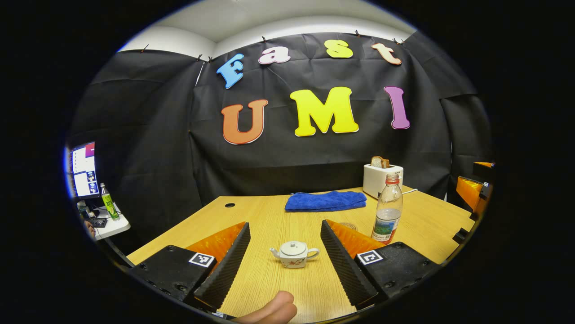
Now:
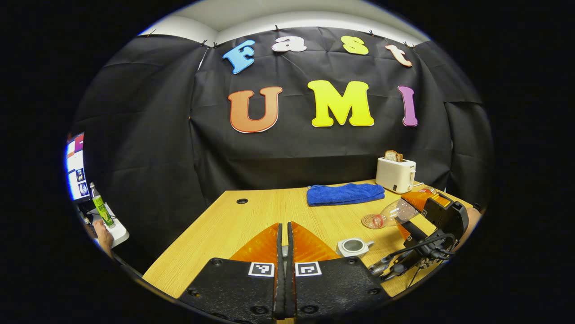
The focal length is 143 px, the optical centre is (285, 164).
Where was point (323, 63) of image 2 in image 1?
[306, 72]
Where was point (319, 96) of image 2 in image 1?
[301, 106]
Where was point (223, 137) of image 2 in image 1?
[217, 149]
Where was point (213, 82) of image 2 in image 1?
[209, 96]
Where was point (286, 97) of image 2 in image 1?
[271, 109]
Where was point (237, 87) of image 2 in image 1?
[229, 101]
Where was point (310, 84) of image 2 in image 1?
[292, 95]
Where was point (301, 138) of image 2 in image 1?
[285, 148]
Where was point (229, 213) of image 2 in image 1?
[215, 214]
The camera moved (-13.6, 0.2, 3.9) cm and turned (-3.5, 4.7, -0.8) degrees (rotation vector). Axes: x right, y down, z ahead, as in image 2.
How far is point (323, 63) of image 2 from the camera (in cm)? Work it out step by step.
Match in image 1: (306, 72)
Lens distortion: too large to triangulate
Depth: about 59.8 cm
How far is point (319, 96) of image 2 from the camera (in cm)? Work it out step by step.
Match in image 1: (301, 106)
Lens distortion: too large to triangulate
Depth: about 63.7 cm
